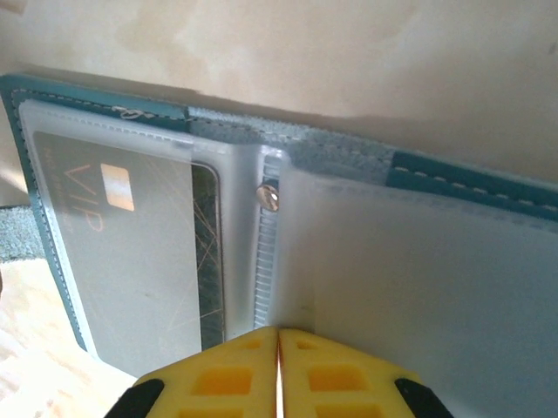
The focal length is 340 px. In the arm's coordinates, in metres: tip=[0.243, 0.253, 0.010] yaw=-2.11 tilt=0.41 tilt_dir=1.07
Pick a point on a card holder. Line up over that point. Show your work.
Card holder: at (411, 257)
Spot straight below the gripper: (281, 342)
Offset right in the image ≈ 0.028 m
Offset up in the image ≈ 0.035 m
Image right, in the arm's axes = (cos(yaw), sin(yaw)) = (cos(-2.11), sin(-2.11)) = (-0.513, -0.858)
Image up, in the arm's axes = (-sin(yaw), cos(yaw)) = (0.858, -0.513)
Move = offset right × image right + offset up × image up = 0.028 × (-0.513, -0.858) + 0.035 × (0.858, -0.513) = (0.016, -0.042) m
New position = tip + move = (0.243, 0.253) + (0.016, -0.042) = (0.259, 0.211) m
Length of the move = √(0.016² + (-0.042)²) = 0.045 m
Lined up before moving (within 0.02 m)? 0.045 ≥ 0.02, so no
